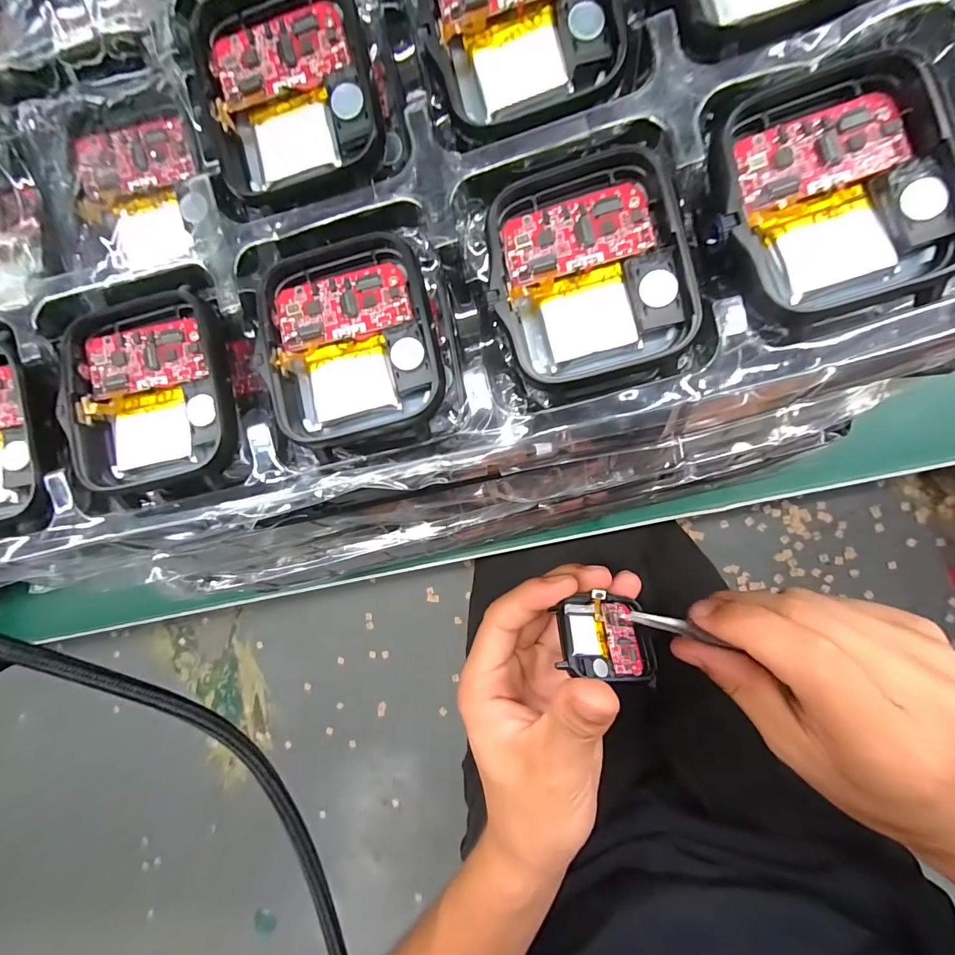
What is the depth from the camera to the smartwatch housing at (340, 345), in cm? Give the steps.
Opposite edges: (327, 246), (369, 441)
True span across the line of sight ≈ 4.4 cm
Apparent span = √((369 − 327)² + (441 − 246)²) = 199 px
Focal length ≈ 410 px
Depth = focal length × true span / apparent span = 410 × 4.4 / 199 = 9.1 cm
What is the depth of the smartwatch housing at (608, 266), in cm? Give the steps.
Opposite edges: (560, 165), (614, 372)
True span across the line of sight ≈ 4.4 cm
Apparent span = √((614 − 560)² + (372 − 165)²) = 214 px
Depth = focal length × true span / apparent span = 410 × 4.4 / 214 = 8.4 cm
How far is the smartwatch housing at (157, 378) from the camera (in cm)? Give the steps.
Opposite edges: (146, 297), (146, 492)
True span across the line of sight ≈ 4.6 cm
Apparent span = 492 − 297 = 195 px
Depth = focal length × true span / apparent span = 410 × 4.6 / 195 = 9.7 cm
